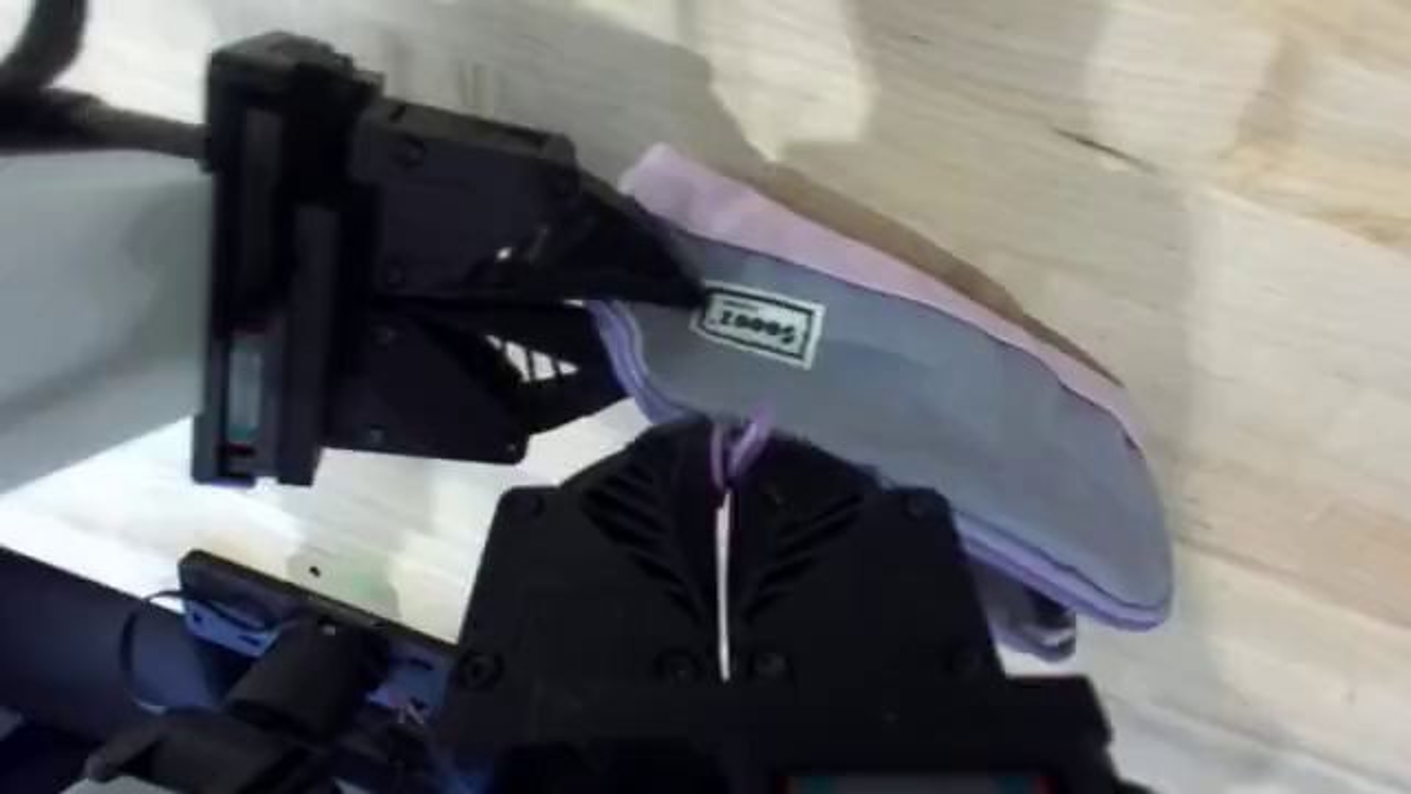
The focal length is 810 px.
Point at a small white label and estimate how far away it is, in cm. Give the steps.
Position in the image: (757, 320)
Endpoints: (706, 305), (818, 338)
Apparent size = √((818 - 706)² + (338 - 305)²) = 117 px
True size ≈ 3.5 cm
Depth = focal length · true size / apparent size = 810 · 3.5 / 117 = 24.2 cm
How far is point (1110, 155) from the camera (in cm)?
26.5
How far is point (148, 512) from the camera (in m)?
0.47
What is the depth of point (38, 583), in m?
1.25
